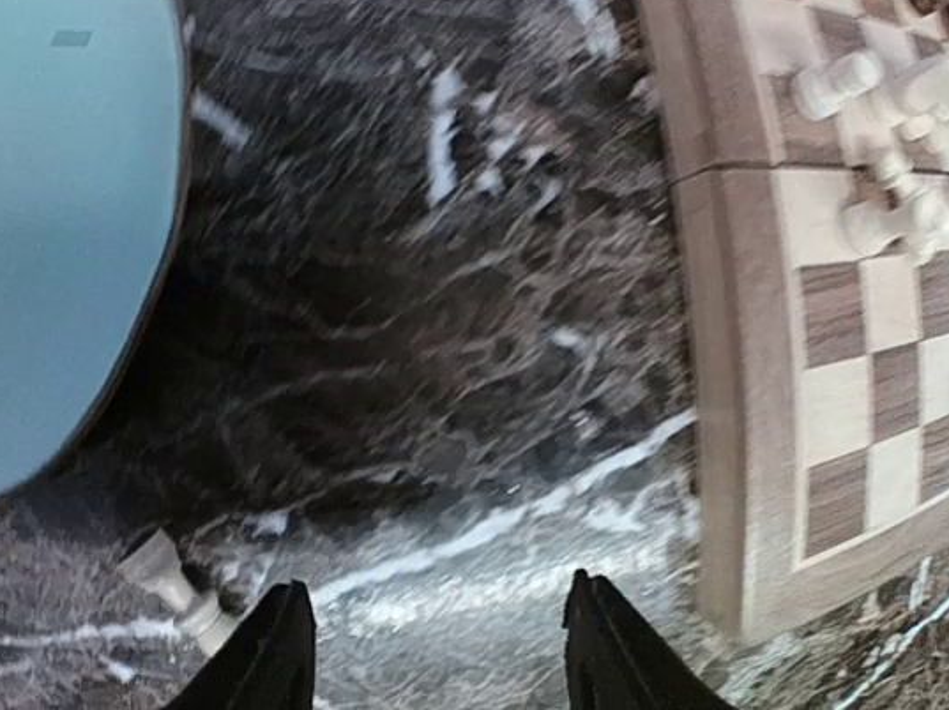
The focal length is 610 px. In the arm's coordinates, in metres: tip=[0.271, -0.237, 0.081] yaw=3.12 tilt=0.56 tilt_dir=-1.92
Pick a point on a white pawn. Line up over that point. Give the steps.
White pawn: at (824, 87)
Going straight down, the gripper lands at: (392, 517)
Offset right in the picture ~ 0.122 m
Offset up in the picture ~ 0.117 m
Picture right, in the arm's axes = (cos(yaw), sin(yaw)) = (cos(3.12), sin(3.12)) = (-1.000, 0.022)
Picture up, in the arm's axes = (-sin(yaw), cos(yaw)) = (-0.022, -1.000)
Move = offset right * picture right + offset up * picture up = 0.122 * (-1.000, 0.022) + 0.117 * (-0.022, -1.000) = (-0.125, -0.114) m
New position = tip + move = (0.271, -0.237) + (-0.125, -0.114) = (0.146, -0.351) m
Distance to move = sqrt((-0.125)**2 + (-0.114)**2) = 0.169 m
Lined up before the move (within 0.02 m)? 0.169 >= 0.02, so no
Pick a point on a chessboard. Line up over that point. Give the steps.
Chessboard: at (852, 373)
Going straight down, the gripper lands at: (392, 517)
Offset right in the picture ~ 0.136 m
Offset up in the picture ~ 0.033 m
Picture right, in the arm's axes = (cos(yaw), sin(yaw)) = (cos(3.12), sin(3.12)) = (-1.000, 0.022)
Picture up, in the arm's axes = (-sin(yaw), cos(yaw)) = (-0.022, -1.000)
Move = offset right * picture right + offset up * picture up = 0.136 * (-1.000, 0.022) + 0.033 * (-0.022, -1.000) = (-0.137, -0.030) m
New position = tip + move = (0.271, -0.237) + (-0.137, -0.030) = (0.134, -0.267) m
Distance to move = sqrt((-0.137)**2 + (-0.030)**2) = 0.140 m
Lined up before the move (within 0.02 m)? 0.140 >= 0.02, so no
